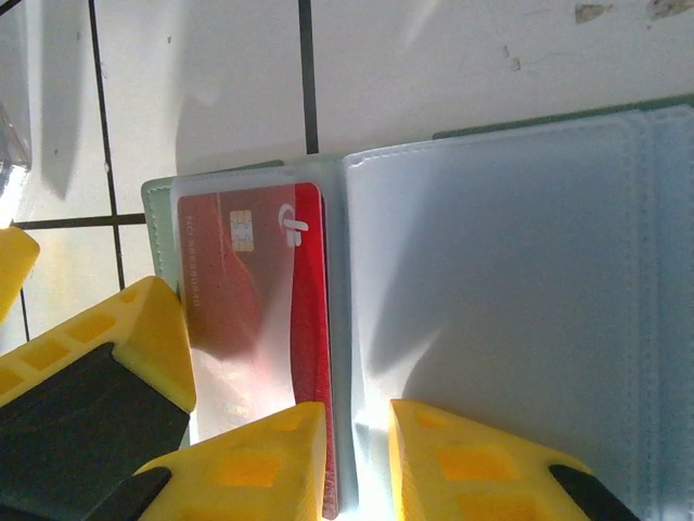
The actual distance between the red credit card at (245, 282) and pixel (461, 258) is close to 6 centimetres.
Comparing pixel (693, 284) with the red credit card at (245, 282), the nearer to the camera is pixel (693, 284).
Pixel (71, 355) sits 10 centimetres from the camera.
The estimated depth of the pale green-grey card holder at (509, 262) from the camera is 8 centimetres.
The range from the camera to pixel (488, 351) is 9 centimetres.
